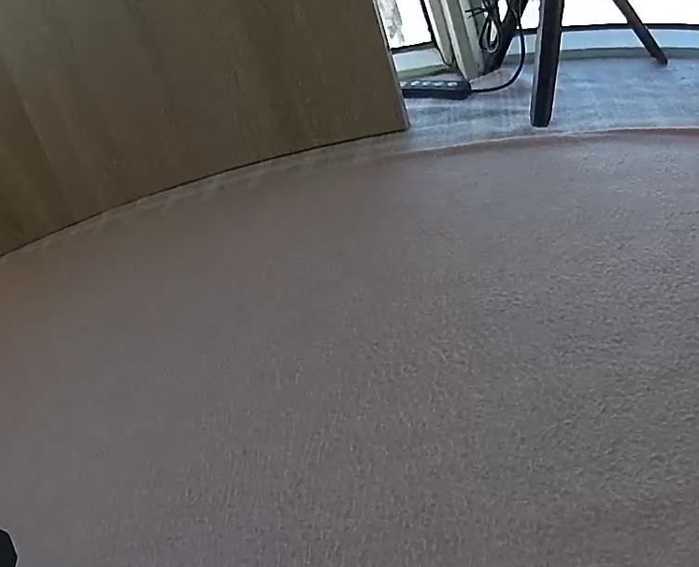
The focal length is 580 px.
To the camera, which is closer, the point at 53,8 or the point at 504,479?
the point at 504,479

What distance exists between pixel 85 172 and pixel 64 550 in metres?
0.44

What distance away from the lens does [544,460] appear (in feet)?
0.72

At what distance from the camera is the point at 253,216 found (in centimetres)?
45.8

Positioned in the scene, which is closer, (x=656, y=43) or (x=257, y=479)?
(x=257, y=479)

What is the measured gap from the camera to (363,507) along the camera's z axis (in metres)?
0.23

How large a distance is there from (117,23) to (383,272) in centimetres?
37.9

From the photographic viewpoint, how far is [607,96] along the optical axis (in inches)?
17.99

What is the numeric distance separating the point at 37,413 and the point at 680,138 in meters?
0.51

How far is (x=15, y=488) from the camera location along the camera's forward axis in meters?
0.32

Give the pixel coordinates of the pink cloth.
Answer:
(388, 409)

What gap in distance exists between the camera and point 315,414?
27.8 cm

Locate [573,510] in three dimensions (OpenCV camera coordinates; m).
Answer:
(0.087, 0.084, 0.197)

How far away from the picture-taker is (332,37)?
0.46 meters

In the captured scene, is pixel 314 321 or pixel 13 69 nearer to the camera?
pixel 314 321

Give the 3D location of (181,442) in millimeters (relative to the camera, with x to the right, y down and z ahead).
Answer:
(-92, 82, 296)

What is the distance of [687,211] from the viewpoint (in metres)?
0.31

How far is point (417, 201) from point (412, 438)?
196mm
